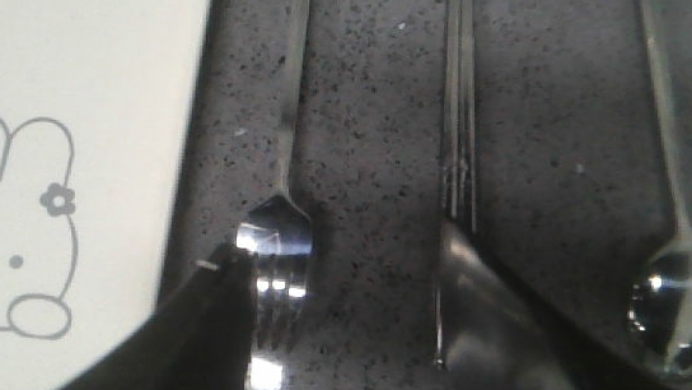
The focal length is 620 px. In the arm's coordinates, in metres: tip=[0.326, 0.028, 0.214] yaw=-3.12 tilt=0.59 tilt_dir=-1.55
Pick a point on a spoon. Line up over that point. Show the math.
Spoon: at (681, 316)
Going straight down, the gripper lands at: (353, 275)
Error right in the image ≈ 0.111 m
Error up in the image ≈ -0.015 m
Image right, in the arm's axes = (cos(yaw), sin(yaw)) = (cos(-3.12), sin(-3.12)) = (-1.000, -0.022)
Image up, in the arm's axes = (-sin(yaw), cos(yaw)) = (0.022, -1.000)
Move = error right × image right + error up × image up = 0.111 × (-1.000, -0.022) + (-0.015) × (0.022, -1.000) = (-0.111, 0.013) m
Goal = tip + move = (0.326, 0.028) + (-0.111, 0.013) = (0.215, 0.041) m
Distance to move = √((-0.111)² + 0.013²) = 0.112 m
Lined up before the move (within 0.02 m)? 0.112 ≥ 0.02, so no
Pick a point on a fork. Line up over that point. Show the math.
Fork: at (274, 231)
Going straight down, the gripper lands at: (353, 275)
Error right in the image ≈ -0.026 m
Error up in the image ≈ 0.015 m
Image right, in the arm's axes = (cos(yaw), sin(yaw)) = (cos(-3.12), sin(-3.12)) = (-1.000, -0.022)
Image up, in the arm's axes = (-sin(yaw), cos(yaw)) = (0.022, -1.000)
Move = error right × image right + error up × image up = -0.026 × (-1.000, -0.022) + 0.015 × (0.022, -1.000) = (0.026, -0.014) m
Goal = tip + move = (0.326, 0.028) + (0.026, -0.014) = (0.352, 0.014) m
Distance to move = √(0.026² + (-0.014)²) = 0.030 m
Lined up before the move (within 0.02 m)? 0.030 ≥ 0.02, so no
